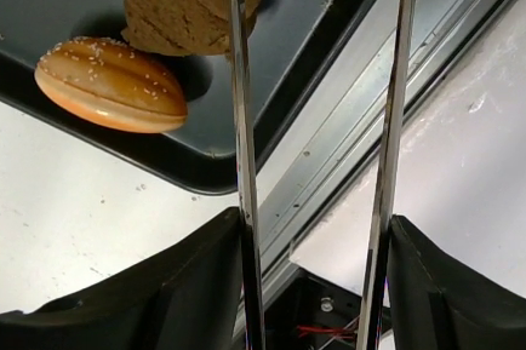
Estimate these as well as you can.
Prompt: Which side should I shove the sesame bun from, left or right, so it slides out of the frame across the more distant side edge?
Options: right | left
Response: left

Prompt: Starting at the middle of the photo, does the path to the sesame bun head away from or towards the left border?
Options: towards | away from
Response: towards

